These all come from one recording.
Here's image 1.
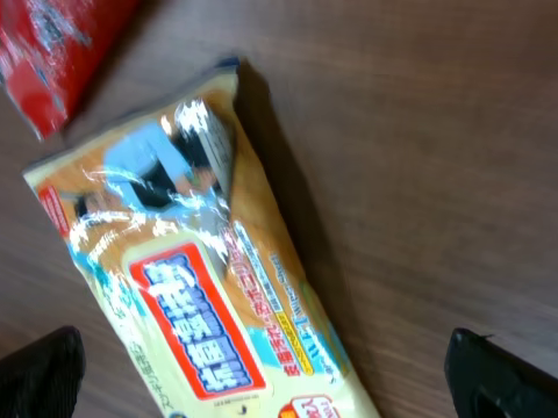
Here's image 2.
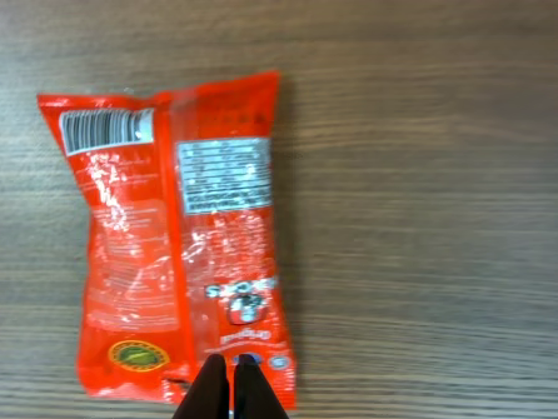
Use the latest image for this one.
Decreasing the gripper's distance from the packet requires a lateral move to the left.
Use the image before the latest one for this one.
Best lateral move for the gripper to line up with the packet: left.
